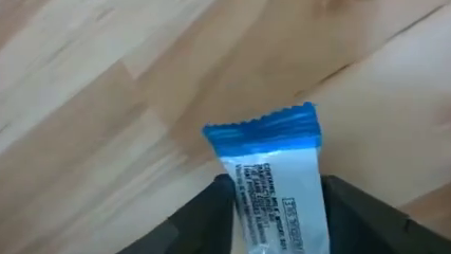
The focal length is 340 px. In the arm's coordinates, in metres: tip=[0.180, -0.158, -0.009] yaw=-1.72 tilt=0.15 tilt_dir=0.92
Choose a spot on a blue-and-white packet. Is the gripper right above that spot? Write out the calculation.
Blue-and-white packet: pixel (278, 205)
Where the gripper would land: (278, 189)
Offset right in the picture ≈ 0.001 m
Offset up in the picture ≈ 0.002 m
Picture right, in the arm's axes = (cos(yaw), sin(yaw)) = (cos(-1.72), sin(-1.72)) = (-0.149, -0.989)
Picture up, in the arm's axes = (-sin(yaw), cos(yaw)) = (0.989, -0.149)
Move = offset right · picture right + offset up · picture up = 0.001 · (-0.149, -0.989) + 0.002 · (0.989, -0.149) = (0.002, -0.001) m
Target = tip + move = (0.180, -0.158) + (0.002, -0.001) = (0.182, -0.159) m
Distance to move = √(0.002² + (-0.001)²) = 0.002 m
Lined up (within 0.02 m)? 0.002 < 0.02, so yes
